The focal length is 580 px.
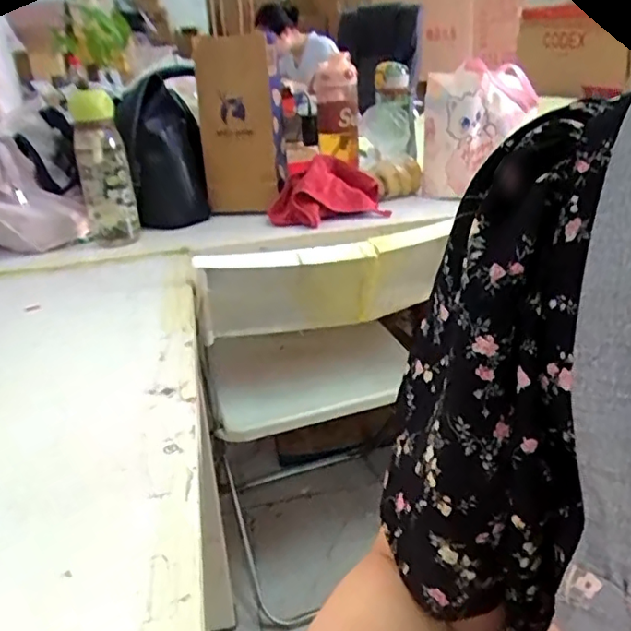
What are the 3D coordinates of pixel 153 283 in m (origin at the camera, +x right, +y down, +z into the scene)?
(-0.213, -0.042, 0.763)

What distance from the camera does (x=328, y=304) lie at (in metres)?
0.840

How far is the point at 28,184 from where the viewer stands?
917 millimetres

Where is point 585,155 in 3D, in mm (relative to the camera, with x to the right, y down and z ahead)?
(108, -64, 232)

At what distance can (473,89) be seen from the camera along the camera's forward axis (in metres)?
0.953

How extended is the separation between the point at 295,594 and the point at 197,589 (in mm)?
975

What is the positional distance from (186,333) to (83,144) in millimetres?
385

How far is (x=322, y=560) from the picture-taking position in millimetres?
1264

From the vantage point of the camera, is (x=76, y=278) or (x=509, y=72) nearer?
(x=76, y=278)

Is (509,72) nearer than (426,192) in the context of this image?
Yes

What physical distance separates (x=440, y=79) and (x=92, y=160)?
55.8 cm

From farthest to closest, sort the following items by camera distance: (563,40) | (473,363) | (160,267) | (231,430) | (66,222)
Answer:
(563,40)
(231,430)
(66,222)
(160,267)
(473,363)

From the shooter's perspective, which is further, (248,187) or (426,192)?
(426,192)

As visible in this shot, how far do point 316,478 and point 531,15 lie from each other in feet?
4.314

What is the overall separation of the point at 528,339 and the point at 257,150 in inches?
31.16

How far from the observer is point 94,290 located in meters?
0.750

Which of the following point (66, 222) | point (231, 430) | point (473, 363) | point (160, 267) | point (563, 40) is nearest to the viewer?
point (473, 363)

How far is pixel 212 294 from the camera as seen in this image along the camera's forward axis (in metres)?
0.746

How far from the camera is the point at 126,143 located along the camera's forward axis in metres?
0.882

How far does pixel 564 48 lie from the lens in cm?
142.5

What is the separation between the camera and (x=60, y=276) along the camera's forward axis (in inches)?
32.57

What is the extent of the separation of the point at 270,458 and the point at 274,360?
470 millimetres

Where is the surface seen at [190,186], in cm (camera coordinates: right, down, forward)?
(-21.8, -22.4, 101.2)
